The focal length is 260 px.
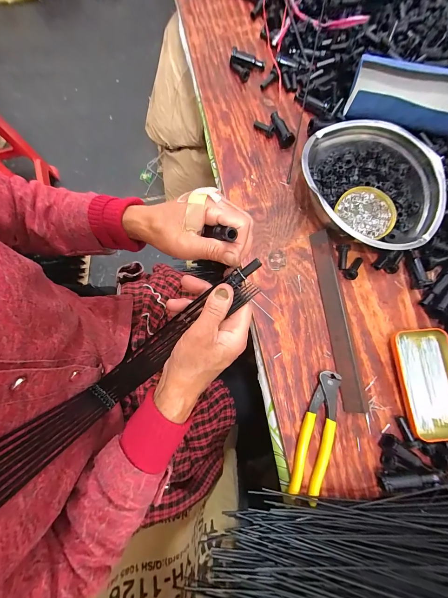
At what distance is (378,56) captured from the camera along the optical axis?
44.4cm

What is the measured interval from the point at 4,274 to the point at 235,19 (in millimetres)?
688

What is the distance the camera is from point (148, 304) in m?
0.493

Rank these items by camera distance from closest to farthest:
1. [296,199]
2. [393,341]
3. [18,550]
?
[18,550] → [393,341] → [296,199]

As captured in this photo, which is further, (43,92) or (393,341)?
(43,92)

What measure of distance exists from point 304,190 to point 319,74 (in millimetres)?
237

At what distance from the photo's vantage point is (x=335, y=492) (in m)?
0.341

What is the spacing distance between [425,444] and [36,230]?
563 mm

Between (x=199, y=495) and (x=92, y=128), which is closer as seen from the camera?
(x=199, y=495)

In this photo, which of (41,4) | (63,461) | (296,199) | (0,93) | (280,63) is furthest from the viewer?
(41,4)

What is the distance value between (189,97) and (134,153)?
0.945 meters

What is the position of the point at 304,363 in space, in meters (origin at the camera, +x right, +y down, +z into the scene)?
(0.115, 0.094, 0.380)

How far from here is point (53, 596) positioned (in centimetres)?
19.5

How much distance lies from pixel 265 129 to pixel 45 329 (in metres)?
0.473

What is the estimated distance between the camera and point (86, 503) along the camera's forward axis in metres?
0.242

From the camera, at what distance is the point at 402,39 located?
1.553 feet

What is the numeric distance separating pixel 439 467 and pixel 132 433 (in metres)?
0.397

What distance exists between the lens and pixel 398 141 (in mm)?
421

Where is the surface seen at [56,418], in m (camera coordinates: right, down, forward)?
(-0.156, 0.112, 0.229)

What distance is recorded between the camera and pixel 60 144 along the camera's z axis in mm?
1529

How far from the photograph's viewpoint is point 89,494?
241 mm

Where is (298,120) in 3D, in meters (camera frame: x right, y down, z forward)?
(0.136, -0.329, 0.499)

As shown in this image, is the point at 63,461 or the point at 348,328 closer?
the point at 63,461
